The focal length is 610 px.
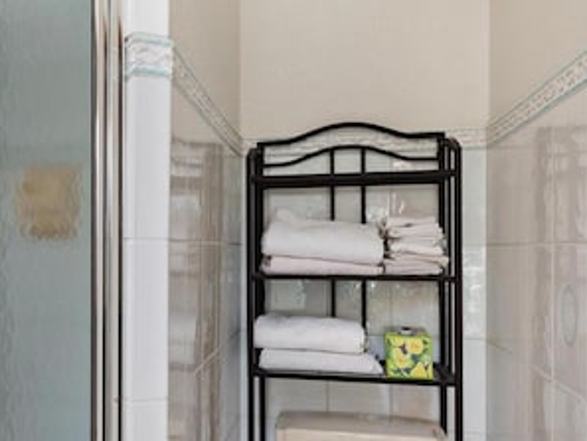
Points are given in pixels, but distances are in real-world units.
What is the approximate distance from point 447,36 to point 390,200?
0.52m

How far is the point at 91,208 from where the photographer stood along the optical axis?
1.04 metres

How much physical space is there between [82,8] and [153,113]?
0.22m

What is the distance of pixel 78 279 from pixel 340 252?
32.9 inches

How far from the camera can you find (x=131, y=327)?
1.05 meters

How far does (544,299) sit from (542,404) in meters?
0.22

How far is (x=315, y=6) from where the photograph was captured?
6.55 ft

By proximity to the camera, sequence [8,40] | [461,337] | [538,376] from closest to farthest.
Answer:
[8,40] < [538,376] < [461,337]

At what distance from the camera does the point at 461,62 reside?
2.00 meters

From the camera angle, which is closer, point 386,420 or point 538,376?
point 538,376

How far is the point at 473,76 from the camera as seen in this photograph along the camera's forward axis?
199 centimetres

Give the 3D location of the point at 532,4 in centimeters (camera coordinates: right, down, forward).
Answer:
(52, -49, 157)

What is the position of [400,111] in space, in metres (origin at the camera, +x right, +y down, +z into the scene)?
(0.30, -0.33, 1.99)

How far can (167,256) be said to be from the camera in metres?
1.09

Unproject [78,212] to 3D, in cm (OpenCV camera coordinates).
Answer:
(-38, -1, 103)

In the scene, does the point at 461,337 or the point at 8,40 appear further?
the point at 461,337

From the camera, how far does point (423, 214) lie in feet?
6.38

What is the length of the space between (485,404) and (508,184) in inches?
26.2

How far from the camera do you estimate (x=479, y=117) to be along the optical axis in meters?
1.99

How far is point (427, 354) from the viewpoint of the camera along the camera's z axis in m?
1.77

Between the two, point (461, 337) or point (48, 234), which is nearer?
point (48, 234)

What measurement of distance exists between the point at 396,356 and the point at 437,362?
0.72 feet

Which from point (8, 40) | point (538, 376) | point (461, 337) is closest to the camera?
point (8, 40)
